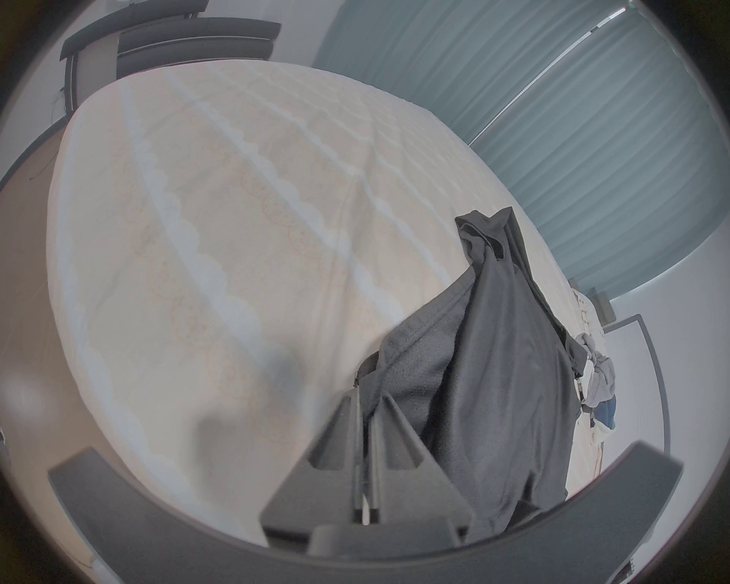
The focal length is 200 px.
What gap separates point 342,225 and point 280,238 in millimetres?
47

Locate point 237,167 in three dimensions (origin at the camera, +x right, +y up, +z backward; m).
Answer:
(-0.092, 0.091, -0.113)

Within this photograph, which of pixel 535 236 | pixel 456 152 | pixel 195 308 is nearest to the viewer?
pixel 195 308

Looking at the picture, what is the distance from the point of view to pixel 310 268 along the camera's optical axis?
11.1 cm

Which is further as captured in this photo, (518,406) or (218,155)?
(518,406)

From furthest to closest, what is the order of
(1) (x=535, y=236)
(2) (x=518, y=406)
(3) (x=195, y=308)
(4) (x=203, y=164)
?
(1) (x=535, y=236), (2) (x=518, y=406), (4) (x=203, y=164), (3) (x=195, y=308)

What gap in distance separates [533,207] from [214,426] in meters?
1.738

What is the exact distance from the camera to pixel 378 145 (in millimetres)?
227

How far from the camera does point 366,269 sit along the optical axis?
13.0cm

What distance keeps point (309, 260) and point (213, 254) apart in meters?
0.054

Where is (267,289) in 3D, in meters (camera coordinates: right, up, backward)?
(-0.050, 0.001, -0.095)

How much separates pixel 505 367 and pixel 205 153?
31.1 centimetres

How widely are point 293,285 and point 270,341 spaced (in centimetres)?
3.2

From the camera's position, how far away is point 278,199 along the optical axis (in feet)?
0.392

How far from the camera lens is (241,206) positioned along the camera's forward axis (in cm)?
10.5

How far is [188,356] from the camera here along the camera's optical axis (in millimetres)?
65

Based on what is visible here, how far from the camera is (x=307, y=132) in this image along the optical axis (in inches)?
6.65

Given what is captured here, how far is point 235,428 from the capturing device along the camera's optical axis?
0.063 meters

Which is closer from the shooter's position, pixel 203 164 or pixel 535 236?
pixel 203 164

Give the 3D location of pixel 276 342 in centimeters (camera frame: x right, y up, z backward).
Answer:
(-4.2, -2.4, -8.7)

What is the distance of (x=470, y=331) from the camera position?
143 mm

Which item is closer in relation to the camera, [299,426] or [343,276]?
[299,426]

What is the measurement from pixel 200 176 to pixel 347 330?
142mm
